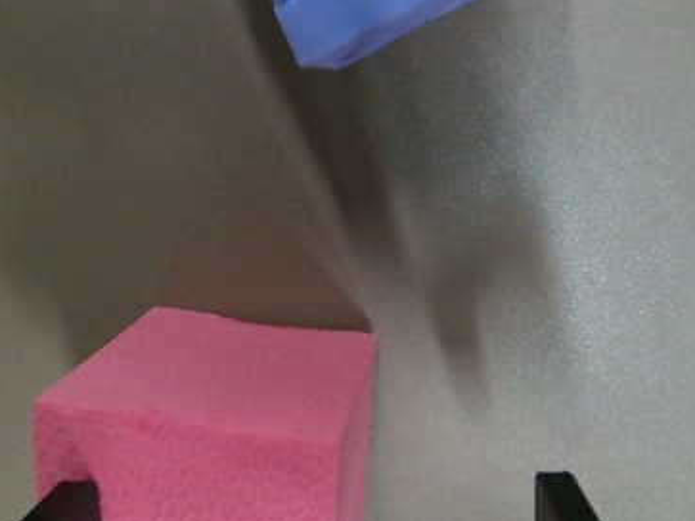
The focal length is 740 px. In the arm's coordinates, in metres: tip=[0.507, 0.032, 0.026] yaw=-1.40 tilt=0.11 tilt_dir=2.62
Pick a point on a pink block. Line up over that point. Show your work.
Pink block: pixel (217, 430)
Going straight down, the gripper lands at: (320, 483)
Error right in the picture ~ -0.014 m
Error up in the picture ~ 0.027 m
Picture right, in the arm's axes = (cos(yaw), sin(yaw)) = (cos(-1.40), sin(-1.40)) = (0.170, -0.985)
Picture up, in the arm's axes = (-sin(yaw), cos(yaw)) = (0.985, 0.170)
Move = error right * picture right + error up * picture up = -0.014 * (0.170, -0.985) + 0.027 * (0.985, 0.170) = (0.024, 0.018) m
Goal = tip + move = (0.507, 0.032) + (0.024, 0.018) = (0.531, 0.050) m
Length of the move = sqrt(0.024**2 + 0.018**2) = 0.030 m
Lined up to begin with (within 0.02 m)? 0.030 >= 0.02, so no
